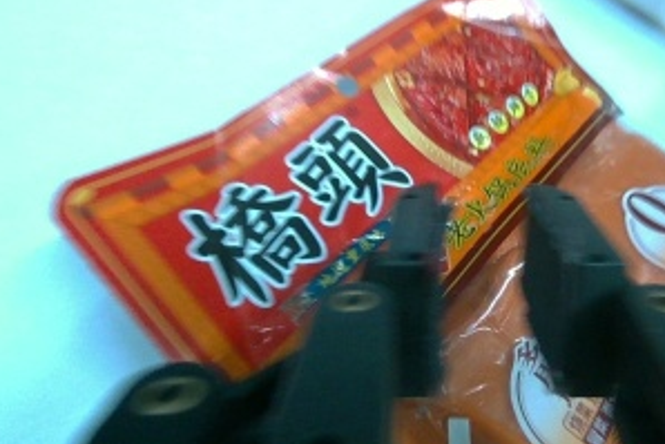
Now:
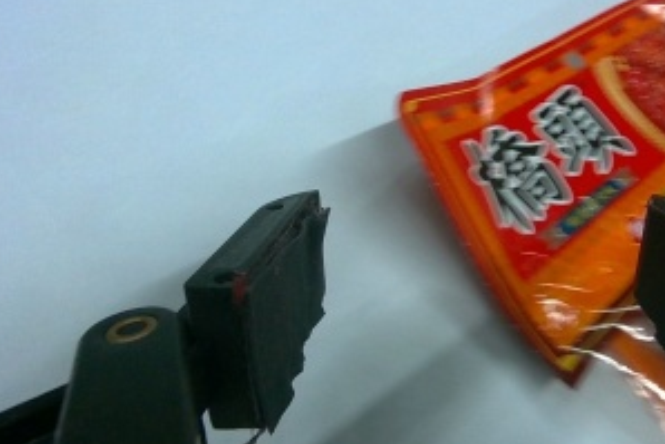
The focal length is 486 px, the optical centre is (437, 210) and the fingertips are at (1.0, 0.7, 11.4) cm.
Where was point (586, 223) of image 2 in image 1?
[340, 280]
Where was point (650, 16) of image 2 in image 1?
[445, 19]
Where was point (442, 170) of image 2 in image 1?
[126, 264]
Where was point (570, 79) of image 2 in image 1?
[338, 109]
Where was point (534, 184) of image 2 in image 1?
[280, 245]
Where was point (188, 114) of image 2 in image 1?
out of view
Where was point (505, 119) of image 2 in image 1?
[248, 173]
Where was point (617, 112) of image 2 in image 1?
[395, 139]
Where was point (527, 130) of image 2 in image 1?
[277, 181]
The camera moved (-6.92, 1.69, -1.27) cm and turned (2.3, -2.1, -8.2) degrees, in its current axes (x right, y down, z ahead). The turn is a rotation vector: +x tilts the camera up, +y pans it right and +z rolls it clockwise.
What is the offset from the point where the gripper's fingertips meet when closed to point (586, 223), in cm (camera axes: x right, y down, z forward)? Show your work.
Match in image 1: (340, 280)
Lens distortion: small
Without the rotation = (340, 280) rotated by (-2.3, 2.1, 8.2) degrees = (347, 286)
Shift in x = 347 − 586 = -239 px
Pixels from centre = 347 − 437 = -90 px
Depth = (focal length × move right − pixels from centre × move ahead) / shift = (486 × (-6.92) − (-90) × (-1.27)) / (-239) = (-3363.12 − 114.3) / (-239) = -3477.42 / (-239) = 14.5 cm
Right of the camera = (x − centre x) × depth / focal length = (586 − 437) × 14.5 / 486 = 4.4 cm
Down from the camera = (y − centre y) × depth / focal length = (223 − 210) × 14.5 / 486 = 0.4 cm
From the fingertips = (right, down, depth) − fingertips = (4.4, 0.4, 14.5) − (1.0, 0.7, 11.4) = (3.4, -0.3, 3.1) cm
Between the fingers? no
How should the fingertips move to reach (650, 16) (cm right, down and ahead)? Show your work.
Match in image 1: (445, 19)
Lens distortion: small
Without the rotation = (445, 19) rotated by (-2.3, 2.1, 8.2) degrees = (488, 45)
Shift in x = 488 − 650 = -162 px
Pixels from centre = 488 − 437 = 51 px
Depth = (focal length × move right − pixels from centre × move ahead) / shift = (486 × (-6.92) − 51 × (-1.27)) / (-162) = (-3363.12 − (-64.77)) / (-162) = -3298.35 / (-162) = 20.4 cm
Right of the camera = (x − centre x) × depth / focal length = (650 − 437) × 20.4 / 486 = 8.9 cm
Down from the camera = (y − centre y) × depth / focal length = (16 − 210) × 20.4 / 486 = -8.1 cm
From the fingertips = (right, down, depth) − fingertips = (8.9, -8.1, 20.4) − (1.0, 0.7, 11.4) = (7.9, -8.8, 9.0) cm
Between the fingers? no
